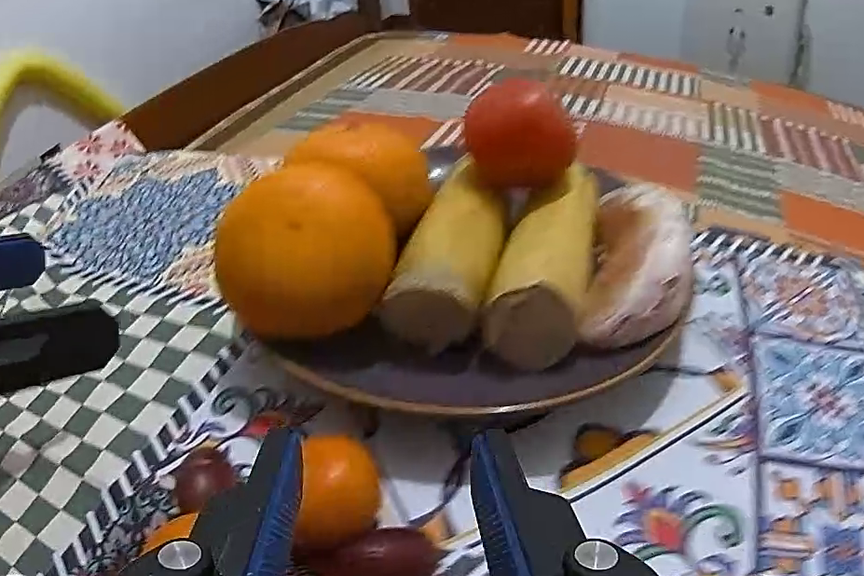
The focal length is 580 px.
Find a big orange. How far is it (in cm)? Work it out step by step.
Pixel: (307, 247)
Opposite edges: (213, 250), (395, 250)
Size in pixels = 395 - 213 = 182 px
Actual size ≈ 6.3 cm
Depth = focal length · actual size / size in pixels = 580 · 6.3 / 182 = 20.1 cm
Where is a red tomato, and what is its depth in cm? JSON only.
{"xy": [519, 133], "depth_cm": 21.5}
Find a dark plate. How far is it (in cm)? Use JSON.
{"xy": [363, 364], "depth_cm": 20.7}
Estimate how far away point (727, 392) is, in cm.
19.3
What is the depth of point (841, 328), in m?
0.207
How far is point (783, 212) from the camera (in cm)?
60.7
